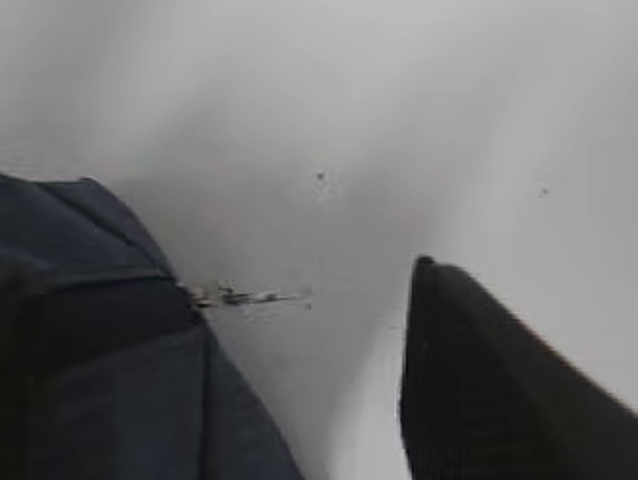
Input: What's the camera depth reading for pixel (376, 479), in millimeters?
Output: 275 mm
Input: What is the distance between the camera and pixel (582, 55), in millimeters?
Output: 280 mm
Input: Let me know whether pixel (557, 304) is farther from the camera than 140 mm. True or false?
Output: true
Input: How far from pixel (557, 304) is pixel (310, 242), in millimeters?
Output: 71 mm
Input: Under 200 mm from the camera, pixel (521, 39)? True or false?
Output: false
